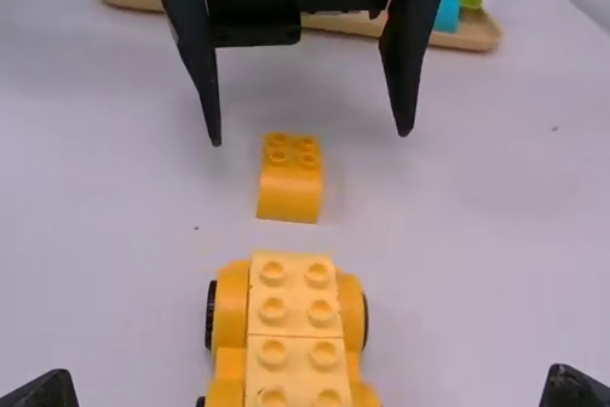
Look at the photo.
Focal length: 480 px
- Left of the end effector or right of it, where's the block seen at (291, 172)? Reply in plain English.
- Left.
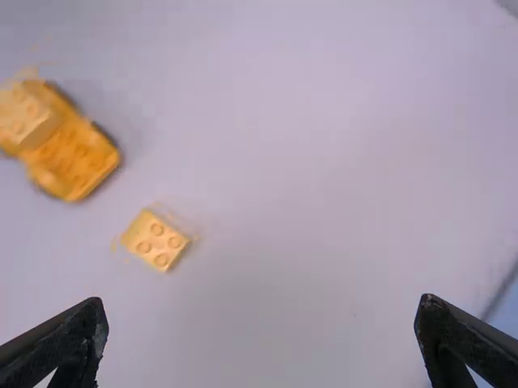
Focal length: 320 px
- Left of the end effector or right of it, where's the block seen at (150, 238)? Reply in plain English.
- Left.
